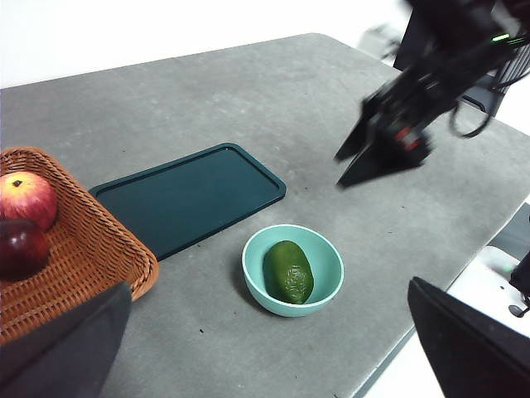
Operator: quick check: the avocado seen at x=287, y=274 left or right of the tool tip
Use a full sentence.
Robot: Compared with the jaws, the avocado seen at x=287, y=274 is off to the right.
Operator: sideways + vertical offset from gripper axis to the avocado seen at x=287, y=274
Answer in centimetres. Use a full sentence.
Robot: The in-plane displacement from the gripper axis to the avocado seen at x=287, y=274 amounts to 1.8 cm to the right and 16.6 cm down.
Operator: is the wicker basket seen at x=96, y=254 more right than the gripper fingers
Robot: no
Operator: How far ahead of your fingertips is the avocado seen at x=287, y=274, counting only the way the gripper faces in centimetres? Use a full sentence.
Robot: The fingertips would draw level with the avocado seen at x=287, y=274 after a forward move of 27.9 cm.
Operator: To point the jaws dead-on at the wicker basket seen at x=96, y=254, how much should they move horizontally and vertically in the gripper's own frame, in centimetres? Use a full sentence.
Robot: To line the gripper up with the wicker basket seen at x=96, y=254 in its own frame, it should move 20.8 cm to the left and 14.8 cm down.
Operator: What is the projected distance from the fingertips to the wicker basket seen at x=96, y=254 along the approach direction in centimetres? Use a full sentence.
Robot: The along-axis distance from the fingertips to the wicker basket seen at x=96, y=254 works out to 29.2 cm.
